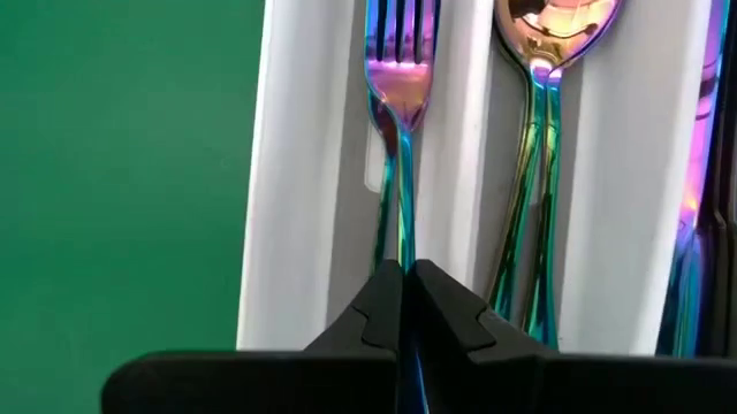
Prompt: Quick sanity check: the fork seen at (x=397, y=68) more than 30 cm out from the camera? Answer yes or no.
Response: No

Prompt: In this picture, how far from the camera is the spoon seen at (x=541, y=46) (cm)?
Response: 12.7 cm

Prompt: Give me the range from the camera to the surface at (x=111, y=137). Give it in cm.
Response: 16.5 cm

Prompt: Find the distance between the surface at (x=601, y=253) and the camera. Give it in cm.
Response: 13.0 cm

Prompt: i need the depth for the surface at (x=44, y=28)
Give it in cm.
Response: 16.7 cm

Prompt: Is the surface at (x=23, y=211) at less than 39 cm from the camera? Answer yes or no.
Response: Yes

